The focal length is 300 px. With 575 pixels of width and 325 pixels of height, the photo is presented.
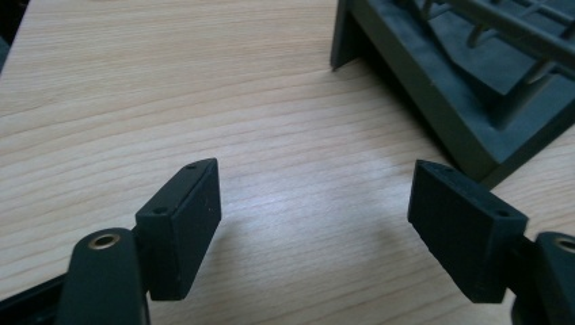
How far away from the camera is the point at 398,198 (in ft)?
0.406

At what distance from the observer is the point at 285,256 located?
0.111 metres

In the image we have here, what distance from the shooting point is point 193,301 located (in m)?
0.102

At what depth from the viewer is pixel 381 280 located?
0.350 ft

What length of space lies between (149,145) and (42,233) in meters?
0.052

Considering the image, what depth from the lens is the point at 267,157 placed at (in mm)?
132

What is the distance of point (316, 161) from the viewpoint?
5.19 inches

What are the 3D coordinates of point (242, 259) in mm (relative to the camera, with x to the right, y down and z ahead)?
(-17, 36, 110)

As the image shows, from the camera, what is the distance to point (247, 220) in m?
0.118

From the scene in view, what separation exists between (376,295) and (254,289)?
0.043 metres

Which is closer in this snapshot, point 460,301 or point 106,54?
point 460,301

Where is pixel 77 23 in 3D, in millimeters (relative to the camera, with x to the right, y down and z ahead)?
(-125, -83, 174)

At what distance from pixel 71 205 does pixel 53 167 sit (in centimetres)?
2.2

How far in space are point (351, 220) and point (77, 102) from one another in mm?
143

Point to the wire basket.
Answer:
[473,81]

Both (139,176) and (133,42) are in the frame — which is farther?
(133,42)

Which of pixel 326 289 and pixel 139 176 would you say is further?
pixel 139 176

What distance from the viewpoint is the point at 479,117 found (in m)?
0.113
